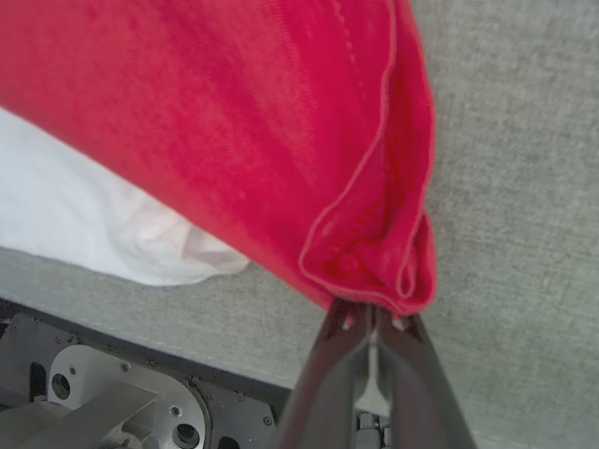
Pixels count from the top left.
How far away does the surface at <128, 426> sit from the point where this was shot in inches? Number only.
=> 15
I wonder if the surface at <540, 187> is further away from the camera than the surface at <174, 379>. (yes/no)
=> No.
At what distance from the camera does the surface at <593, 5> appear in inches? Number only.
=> 3
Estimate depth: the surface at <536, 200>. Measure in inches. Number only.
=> 4
